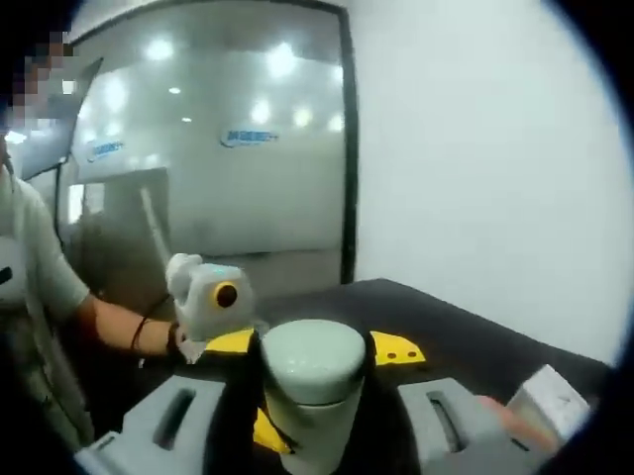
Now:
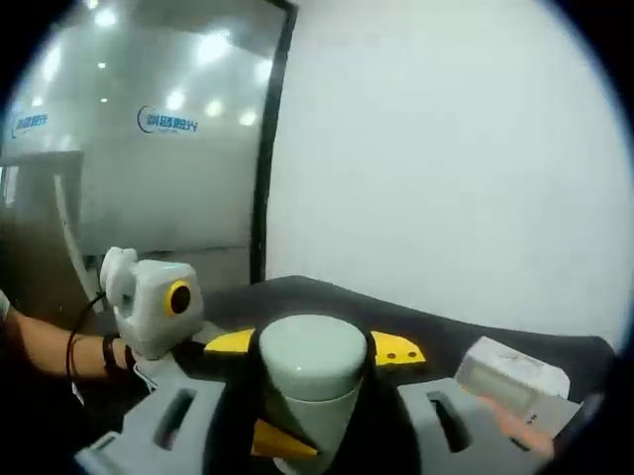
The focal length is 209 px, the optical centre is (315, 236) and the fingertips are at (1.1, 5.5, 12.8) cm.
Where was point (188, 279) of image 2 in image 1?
[236, 280]
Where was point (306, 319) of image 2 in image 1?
[306, 323]
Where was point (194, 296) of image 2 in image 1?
[242, 294]
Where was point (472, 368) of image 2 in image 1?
[521, 405]
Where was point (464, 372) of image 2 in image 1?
[512, 407]
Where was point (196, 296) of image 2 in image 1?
[245, 294]
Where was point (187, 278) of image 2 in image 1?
[235, 279]
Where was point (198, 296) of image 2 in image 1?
[248, 294]
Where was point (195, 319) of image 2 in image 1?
[243, 313]
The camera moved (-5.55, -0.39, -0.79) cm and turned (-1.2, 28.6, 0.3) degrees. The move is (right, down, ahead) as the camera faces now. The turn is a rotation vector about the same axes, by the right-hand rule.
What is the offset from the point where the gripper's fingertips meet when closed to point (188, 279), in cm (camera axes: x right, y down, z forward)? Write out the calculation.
Match in image 1: (236, 280)
Lens distortion: too large to triangulate
Depth: about 13.5 cm
Right of the camera: about -9.6 cm
Down from the camera: about 3.2 cm
From the fingertips = (right, down, depth) - fingertips = (-9.6, 3.2, 13.5) - (1.1, 5.5, 12.8) = (-10.7, -2.3, 0.7) cm
Between the fingers? no
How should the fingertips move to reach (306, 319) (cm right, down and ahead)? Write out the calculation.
Match in image 1: (306, 323)
Lens distortion: small
Without the rotation = (306, 323) rotated by (1.2, -28.6, -0.3) degrees = (190, 332)
Disparity in x = 190 - 306 = -116 px
Pixels from centre = 190 - 315 = -125 px
Depth = (focal length * move right - pixels from centre * move ahead) / disparity = (209 * (-5.55) - (-125) * (-0.79)) / (-116) = (-1159.95 - 98.75) / (-116) = -1258.7 / (-116) = 10.9 cm
Right of the camera: about -0.5 cm
Down from the camera: about 4.6 cm
From the fingertips = (right, down, depth) - fingertips = (-0.5, 4.6, 10.9) - (1.1, 5.5, 12.8) = (-1.6, -0.9, -1.9) cm
Between the fingers? yes
